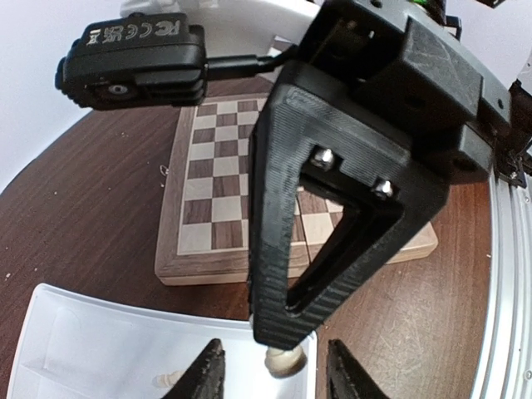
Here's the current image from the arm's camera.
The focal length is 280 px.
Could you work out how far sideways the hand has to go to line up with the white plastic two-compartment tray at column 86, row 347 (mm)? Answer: 184 mm to the left
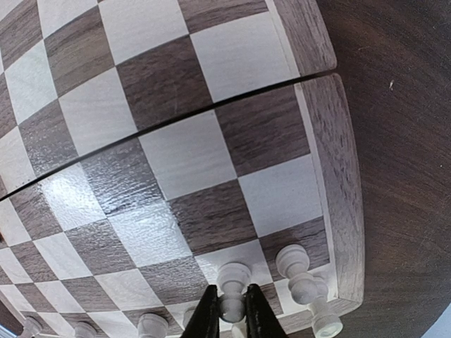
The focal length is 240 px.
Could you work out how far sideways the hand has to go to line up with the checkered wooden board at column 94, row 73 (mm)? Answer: 55 mm to the left
